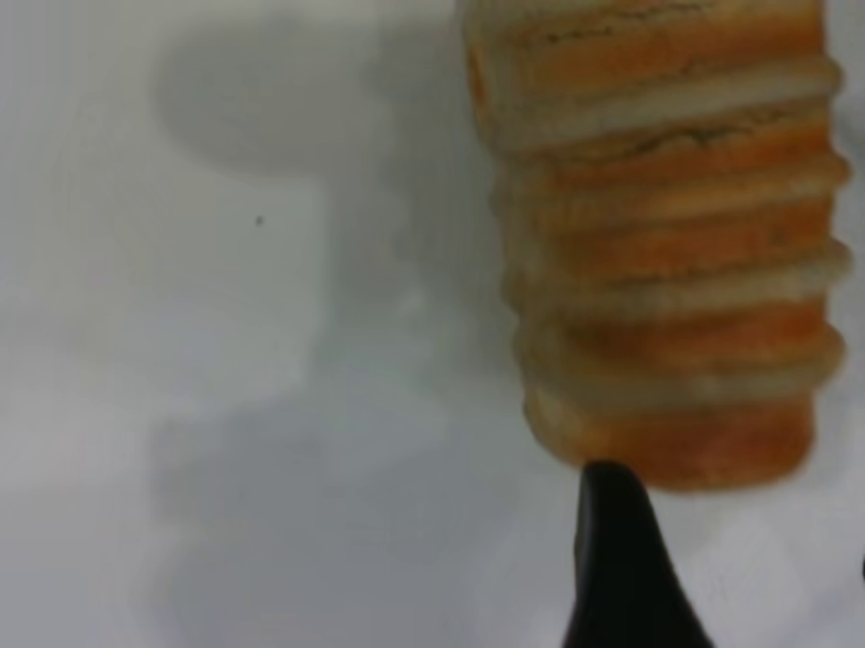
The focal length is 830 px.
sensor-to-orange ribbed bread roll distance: 13.5 centimeters.
